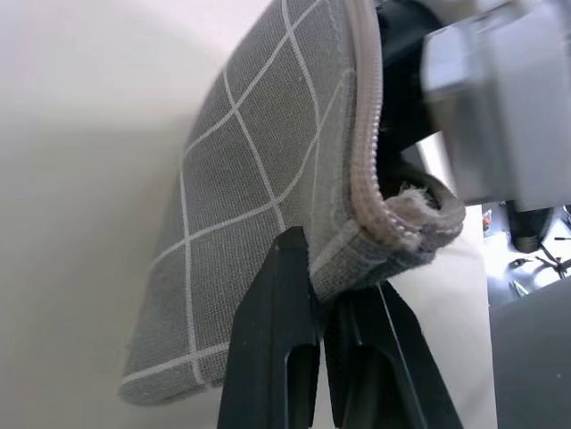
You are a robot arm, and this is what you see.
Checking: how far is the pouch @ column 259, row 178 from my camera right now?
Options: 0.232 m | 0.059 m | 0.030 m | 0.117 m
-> 0.117 m
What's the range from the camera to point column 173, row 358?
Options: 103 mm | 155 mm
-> 103 mm
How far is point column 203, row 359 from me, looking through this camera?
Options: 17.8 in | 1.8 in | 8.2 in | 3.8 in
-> 3.8 in
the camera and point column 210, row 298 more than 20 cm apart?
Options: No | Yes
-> No
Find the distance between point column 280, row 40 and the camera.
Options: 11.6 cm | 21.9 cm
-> 11.6 cm
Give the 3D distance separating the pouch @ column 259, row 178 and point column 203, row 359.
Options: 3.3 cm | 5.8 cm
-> 5.8 cm
